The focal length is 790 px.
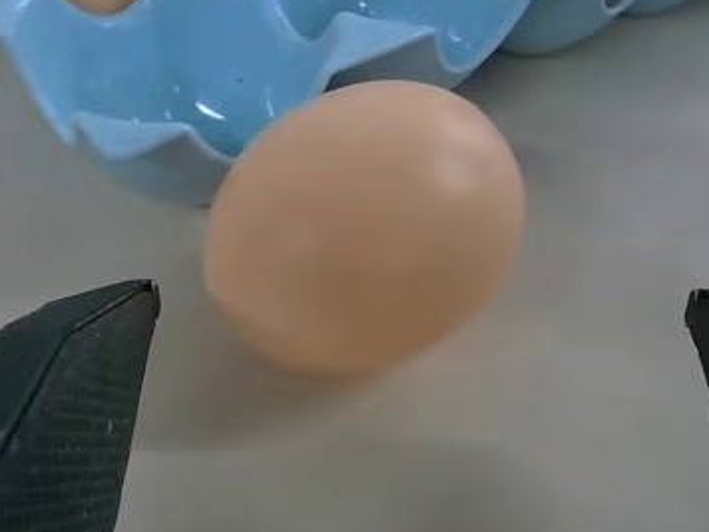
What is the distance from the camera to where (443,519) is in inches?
4.27

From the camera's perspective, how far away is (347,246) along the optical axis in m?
0.104

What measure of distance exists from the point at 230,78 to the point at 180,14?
15 millimetres

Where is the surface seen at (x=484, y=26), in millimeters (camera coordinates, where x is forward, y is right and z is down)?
(160, 27, -49)

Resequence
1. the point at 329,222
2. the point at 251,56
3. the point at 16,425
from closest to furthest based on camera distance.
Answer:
the point at 16,425
the point at 329,222
the point at 251,56

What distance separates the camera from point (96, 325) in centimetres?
8.3

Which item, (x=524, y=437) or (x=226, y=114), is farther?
(x=226, y=114)

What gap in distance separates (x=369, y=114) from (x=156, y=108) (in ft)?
0.195

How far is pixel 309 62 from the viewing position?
0.144 m

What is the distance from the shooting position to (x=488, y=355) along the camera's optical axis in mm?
128

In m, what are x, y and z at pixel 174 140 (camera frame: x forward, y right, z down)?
(0.119, -0.027, -0.019)

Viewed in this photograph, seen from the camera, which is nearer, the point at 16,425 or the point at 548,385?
the point at 16,425

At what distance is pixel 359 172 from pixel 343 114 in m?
0.010

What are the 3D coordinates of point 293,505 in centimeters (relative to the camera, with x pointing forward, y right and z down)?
(10.8, -0.8, 3.3)

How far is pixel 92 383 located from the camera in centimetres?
8.0

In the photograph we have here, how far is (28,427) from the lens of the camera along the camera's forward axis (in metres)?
0.065

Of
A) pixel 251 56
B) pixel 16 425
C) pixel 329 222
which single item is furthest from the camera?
pixel 251 56

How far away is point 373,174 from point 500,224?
0.83 inches

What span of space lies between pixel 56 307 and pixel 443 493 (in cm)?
5.9

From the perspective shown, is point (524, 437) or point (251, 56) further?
point (251, 56)

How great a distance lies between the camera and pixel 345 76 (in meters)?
0.131

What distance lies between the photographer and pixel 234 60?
6.04 inches

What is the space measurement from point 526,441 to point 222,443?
4.5cm
